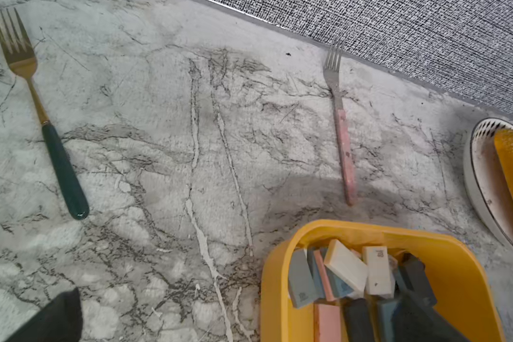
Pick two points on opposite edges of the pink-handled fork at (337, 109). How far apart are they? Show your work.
Real span ≈ 20.4 cm
Endpoints: (330, 47), (349, 205)
Span in pixels = √((349 - 330)² + (205 - 47)²) = 159 px
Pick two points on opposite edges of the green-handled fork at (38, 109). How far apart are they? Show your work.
Real span ≈ 20.0 cm
Endpoints: (3, 9), (77, 219)
Span in pixels = √((77 - 3)² + (219 - 9)²) = 223 px
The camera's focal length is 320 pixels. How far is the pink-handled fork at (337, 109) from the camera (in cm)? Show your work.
Distance from the camera = focal length · real span / span in pixels = 320 · 20.4 / 159 = 41.1 cm
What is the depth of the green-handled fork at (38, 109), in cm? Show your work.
Distance from the camera = focal length · real span / span in pixels = 320 · 20.0 / 223 = 28.7 cm
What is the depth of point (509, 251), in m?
0.444
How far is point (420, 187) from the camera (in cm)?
42.5
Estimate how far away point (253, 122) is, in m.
0.365
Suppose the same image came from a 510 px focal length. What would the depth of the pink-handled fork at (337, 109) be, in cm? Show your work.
Distance from the camera = focal length · real span / span in pixels = 510 · 20.4 / 159 = 65.4 cm
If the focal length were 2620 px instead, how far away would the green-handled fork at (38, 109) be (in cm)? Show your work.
Distance from the camera = focal length · real span / span in pixels = 2620 · 20.0 / 223 = 235.0 cm
